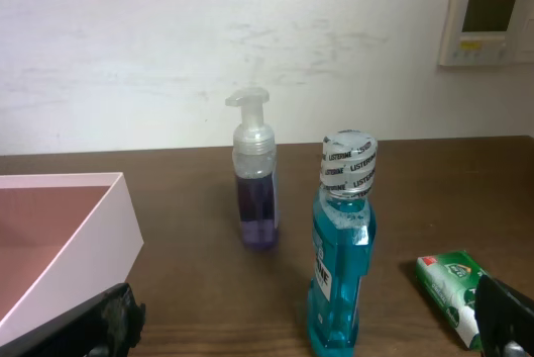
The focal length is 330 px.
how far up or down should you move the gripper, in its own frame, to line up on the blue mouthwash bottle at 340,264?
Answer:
5.5cm down
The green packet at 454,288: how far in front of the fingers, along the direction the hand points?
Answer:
14.4cm
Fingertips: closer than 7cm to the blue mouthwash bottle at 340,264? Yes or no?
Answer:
no
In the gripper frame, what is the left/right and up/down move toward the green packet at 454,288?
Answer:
13.8cm right, then 12.8cm down
